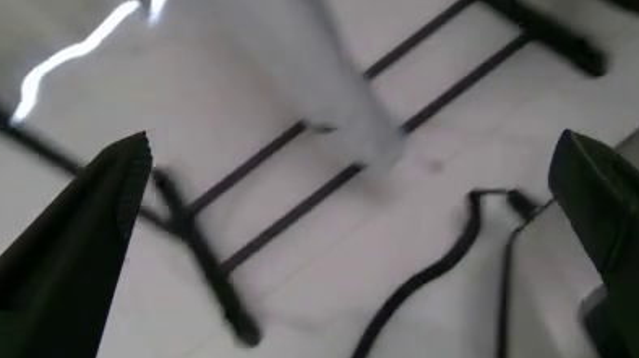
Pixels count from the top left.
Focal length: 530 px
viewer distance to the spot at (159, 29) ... 122 centimeters
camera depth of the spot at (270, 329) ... 86 centimeters
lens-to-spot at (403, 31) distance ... 103 centimeters
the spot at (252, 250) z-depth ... 92 centimeters
